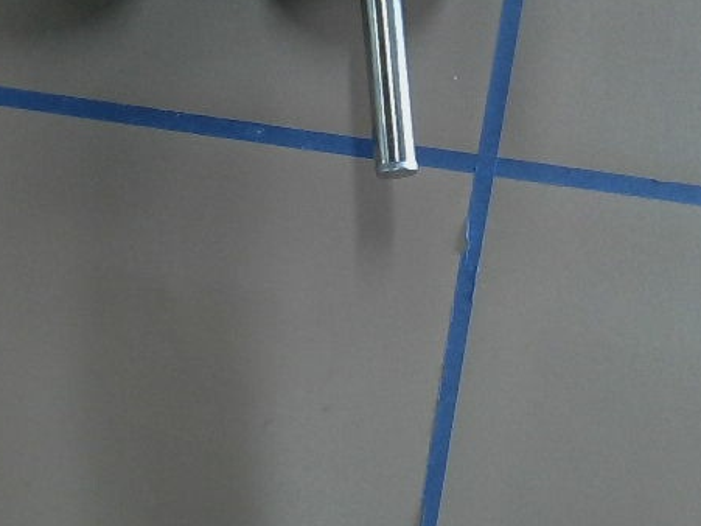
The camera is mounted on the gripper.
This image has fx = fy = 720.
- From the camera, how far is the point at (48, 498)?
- Approximately 374 millimetres.
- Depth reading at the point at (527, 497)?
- Roughly 382 millimetres from the viewpoint.
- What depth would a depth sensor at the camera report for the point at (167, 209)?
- The camera is 371 millimetres from the point at (167, 209).
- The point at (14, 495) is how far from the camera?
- I'd say 373 millimetres.
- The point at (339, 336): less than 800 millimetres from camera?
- Yep
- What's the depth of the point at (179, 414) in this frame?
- Depth: 375 millimetres.
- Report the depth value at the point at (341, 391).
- The depth is 377 millimetres.
